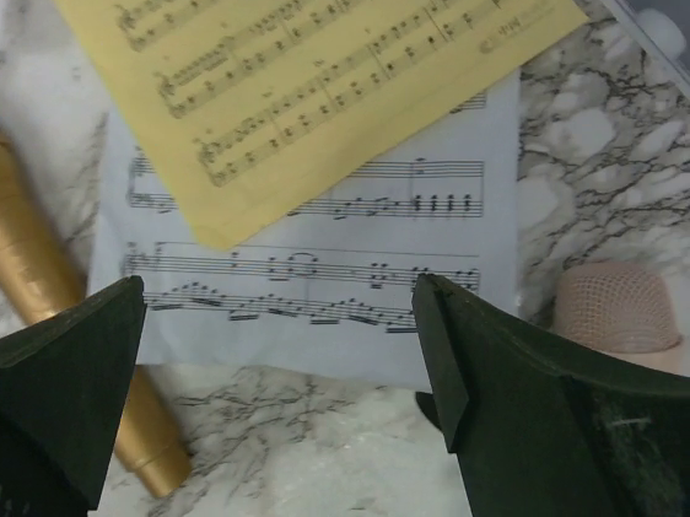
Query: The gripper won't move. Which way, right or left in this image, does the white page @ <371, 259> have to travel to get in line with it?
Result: Left
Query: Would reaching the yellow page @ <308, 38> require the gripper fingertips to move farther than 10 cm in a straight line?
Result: Yes
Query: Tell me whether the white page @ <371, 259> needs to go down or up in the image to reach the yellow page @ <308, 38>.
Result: Up
